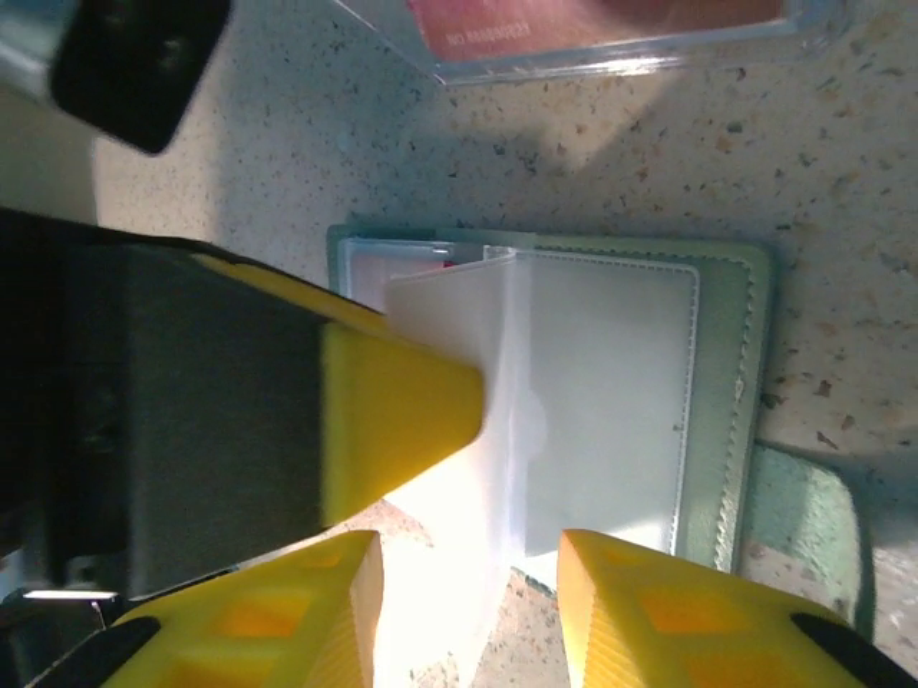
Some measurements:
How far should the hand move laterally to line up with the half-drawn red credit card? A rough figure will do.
1 mm to the left.
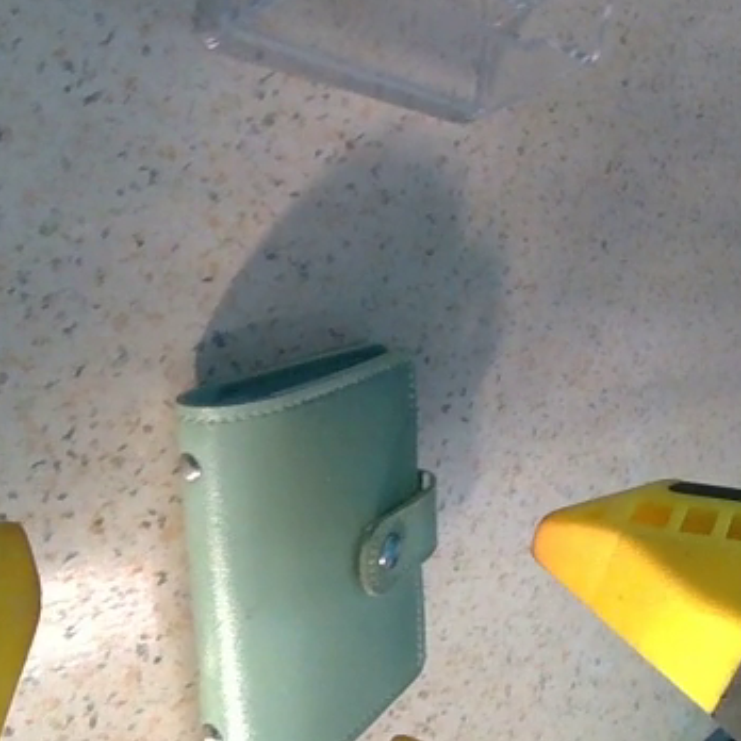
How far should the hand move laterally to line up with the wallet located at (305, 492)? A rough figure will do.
26 mm to the left.
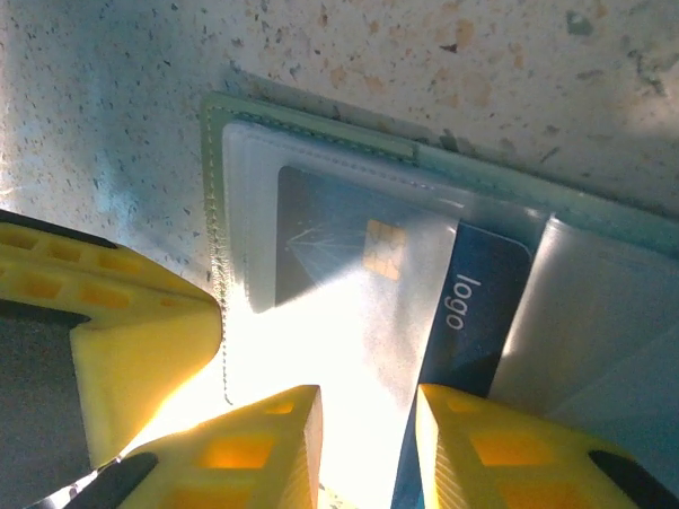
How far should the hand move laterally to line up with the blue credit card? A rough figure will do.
20 mm to the right.
